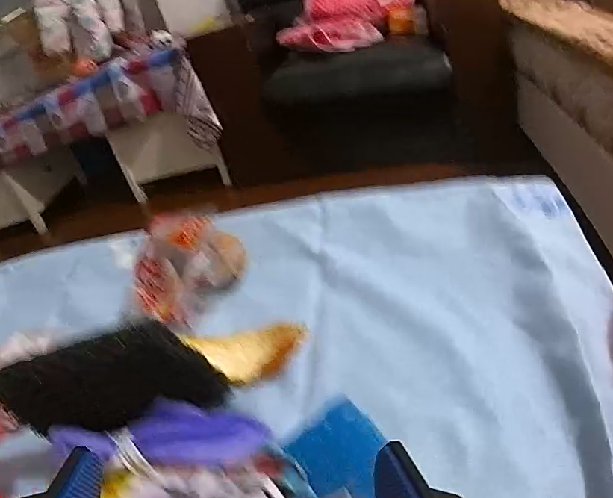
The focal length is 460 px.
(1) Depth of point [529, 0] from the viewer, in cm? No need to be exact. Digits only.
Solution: 113
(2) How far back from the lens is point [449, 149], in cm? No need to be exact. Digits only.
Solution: 135
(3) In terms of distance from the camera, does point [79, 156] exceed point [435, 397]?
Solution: Yep.
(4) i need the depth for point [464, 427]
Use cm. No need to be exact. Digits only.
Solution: 19
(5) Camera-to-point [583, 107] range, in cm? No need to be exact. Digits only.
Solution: 82
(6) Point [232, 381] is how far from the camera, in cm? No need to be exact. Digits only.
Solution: 23
